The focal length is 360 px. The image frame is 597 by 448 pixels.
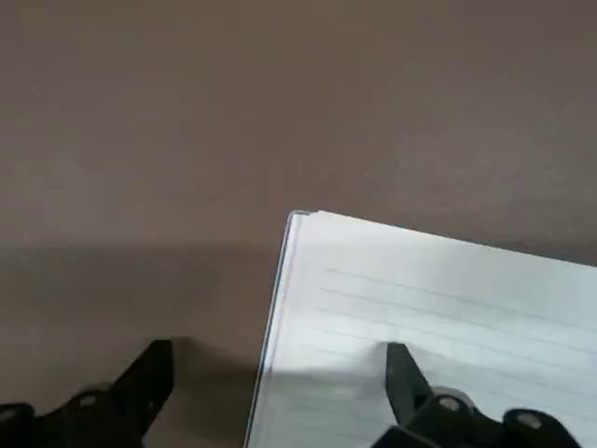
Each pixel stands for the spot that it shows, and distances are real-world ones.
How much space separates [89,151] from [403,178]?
0.132m

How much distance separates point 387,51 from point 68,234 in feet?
0.506

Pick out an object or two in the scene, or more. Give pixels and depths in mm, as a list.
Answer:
- notebook (420, 317): 142 mm

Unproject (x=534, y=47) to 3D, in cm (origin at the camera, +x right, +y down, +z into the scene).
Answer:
(9.5, -7.4, 14.5)

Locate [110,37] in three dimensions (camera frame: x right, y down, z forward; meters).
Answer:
(-0.081, -0.081, 0.152)

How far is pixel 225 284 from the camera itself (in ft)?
0.494

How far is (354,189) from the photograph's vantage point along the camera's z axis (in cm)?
14.8

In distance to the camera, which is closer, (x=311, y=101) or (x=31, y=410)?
(x=31, y=410)

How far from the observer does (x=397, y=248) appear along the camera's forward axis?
0.142m

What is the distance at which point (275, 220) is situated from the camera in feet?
0.491

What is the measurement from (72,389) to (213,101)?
0.136 metres

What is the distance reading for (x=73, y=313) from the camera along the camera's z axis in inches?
5.99

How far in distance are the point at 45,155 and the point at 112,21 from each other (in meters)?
0.064

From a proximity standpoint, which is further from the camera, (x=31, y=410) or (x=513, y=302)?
(x=513, y=302)

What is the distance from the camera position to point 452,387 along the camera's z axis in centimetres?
14.1

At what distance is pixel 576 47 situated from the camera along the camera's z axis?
14.4 cm

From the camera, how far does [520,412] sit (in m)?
0.093
